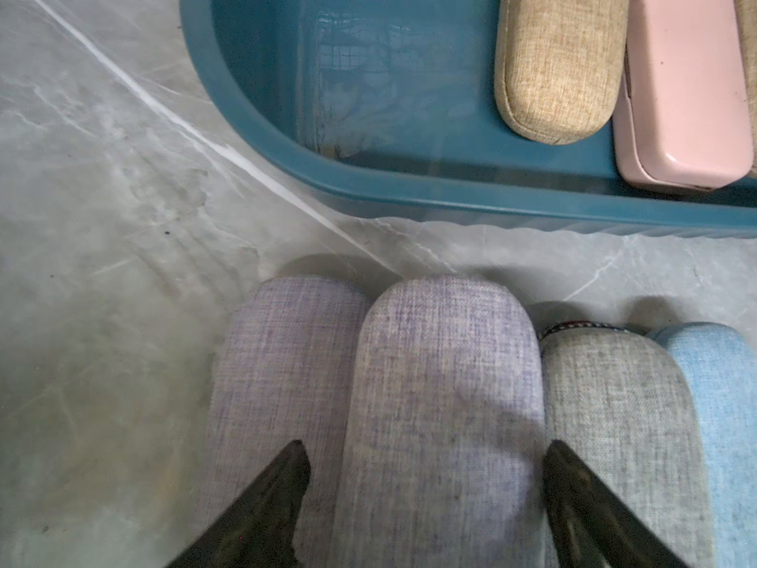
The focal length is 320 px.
Operator: If a marble started at the tan case near (560, 40) and rolled straight toward the right edge of the photo, would it cross the photo's centre line?
Robot: no
Operator: Suppose the picture is rotated 270 degrees clockwise. Is the pink case near (680, 117) then in the bottom or top half?
Robot: top
Operator: Between the tan case near (560, 40) and the image centre, which has the larger pixel x-coordinate, the object or the centre?
Robot: the object
